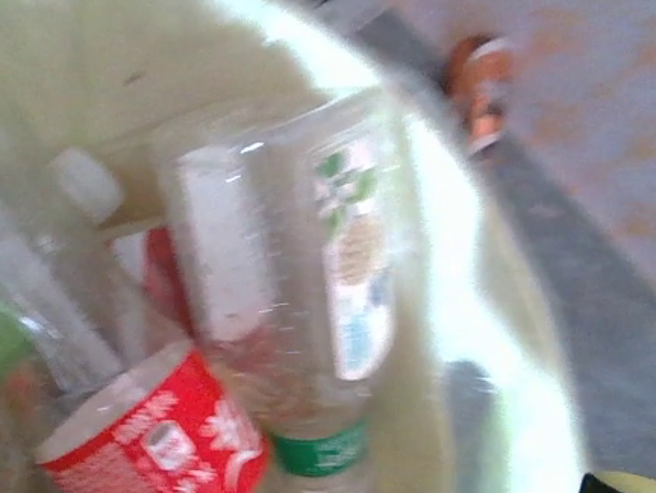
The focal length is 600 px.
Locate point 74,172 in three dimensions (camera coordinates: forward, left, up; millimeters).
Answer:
(226, 99, 29)

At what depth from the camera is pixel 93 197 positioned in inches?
9.10

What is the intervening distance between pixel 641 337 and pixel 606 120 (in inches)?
9.03

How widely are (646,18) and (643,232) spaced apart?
226 mm

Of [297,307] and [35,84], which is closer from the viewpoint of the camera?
[297,307]

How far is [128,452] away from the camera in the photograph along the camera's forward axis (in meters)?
0.161

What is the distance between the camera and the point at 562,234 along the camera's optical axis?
0.662m

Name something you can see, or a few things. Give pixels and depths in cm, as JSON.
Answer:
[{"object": "table", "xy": [643, 349], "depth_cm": 64.9}, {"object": "orange bottle", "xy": [479, 85], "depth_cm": 60.6}, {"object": "bin", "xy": [485, 372], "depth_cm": 19.9}]

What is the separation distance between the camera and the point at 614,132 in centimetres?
63.3

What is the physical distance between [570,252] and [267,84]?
532mm

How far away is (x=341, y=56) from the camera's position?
0.627ft

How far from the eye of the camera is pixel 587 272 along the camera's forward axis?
0.656 m

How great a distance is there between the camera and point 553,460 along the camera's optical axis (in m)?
0.183

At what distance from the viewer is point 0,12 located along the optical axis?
7.47 inches

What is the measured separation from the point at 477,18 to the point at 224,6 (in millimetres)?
522

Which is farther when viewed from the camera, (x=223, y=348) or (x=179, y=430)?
(x=223, y=348)

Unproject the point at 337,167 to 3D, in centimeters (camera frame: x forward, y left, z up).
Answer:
(18.1, -0.2, 2.3)

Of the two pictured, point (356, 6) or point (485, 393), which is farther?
point (356, 6)
